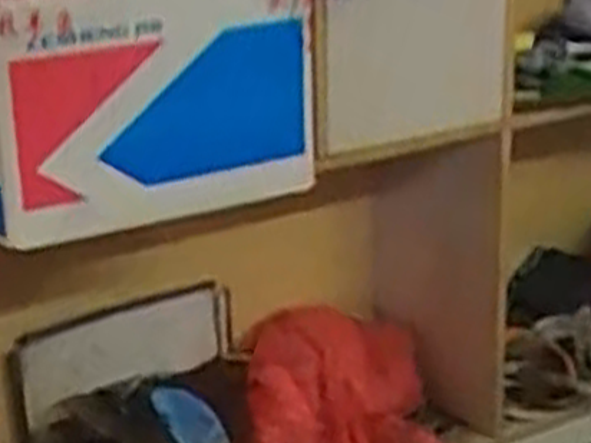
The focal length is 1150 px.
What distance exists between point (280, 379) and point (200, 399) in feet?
0.41

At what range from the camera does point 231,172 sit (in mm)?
1303

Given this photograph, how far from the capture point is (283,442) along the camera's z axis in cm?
168.1

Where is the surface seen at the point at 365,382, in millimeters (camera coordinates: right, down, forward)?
(101, 237, 1709)

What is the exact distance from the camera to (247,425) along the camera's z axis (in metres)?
1.71

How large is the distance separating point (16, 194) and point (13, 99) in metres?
0.11

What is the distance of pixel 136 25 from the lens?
111.9cm

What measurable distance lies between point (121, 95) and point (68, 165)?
0.09 metres

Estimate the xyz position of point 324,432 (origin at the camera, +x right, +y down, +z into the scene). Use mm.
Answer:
(42, 304, 1662)

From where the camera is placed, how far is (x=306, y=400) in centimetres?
168.2

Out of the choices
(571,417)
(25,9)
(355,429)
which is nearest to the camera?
(25,9)

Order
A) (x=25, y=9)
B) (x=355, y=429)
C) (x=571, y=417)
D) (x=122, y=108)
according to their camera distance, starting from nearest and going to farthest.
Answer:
1. (x=25, y=9)
2. (x=122, y=108)
3. (x=355, y=429)
4. (x=571, y=417)

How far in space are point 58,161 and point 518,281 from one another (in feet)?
3.45

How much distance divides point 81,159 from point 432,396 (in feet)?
3.28

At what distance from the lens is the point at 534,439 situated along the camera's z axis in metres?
1.86

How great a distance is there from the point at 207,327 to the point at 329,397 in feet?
0.71

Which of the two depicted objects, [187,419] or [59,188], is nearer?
[59,188]

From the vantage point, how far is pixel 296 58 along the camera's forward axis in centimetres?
120.7

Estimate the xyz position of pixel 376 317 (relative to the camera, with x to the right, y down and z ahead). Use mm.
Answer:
(140, 168, 2034)

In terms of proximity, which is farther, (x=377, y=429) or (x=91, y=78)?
(x=377, y=429)

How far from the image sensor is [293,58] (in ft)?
3.98

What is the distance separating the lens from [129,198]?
1193 mm

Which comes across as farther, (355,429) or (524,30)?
(524,30)
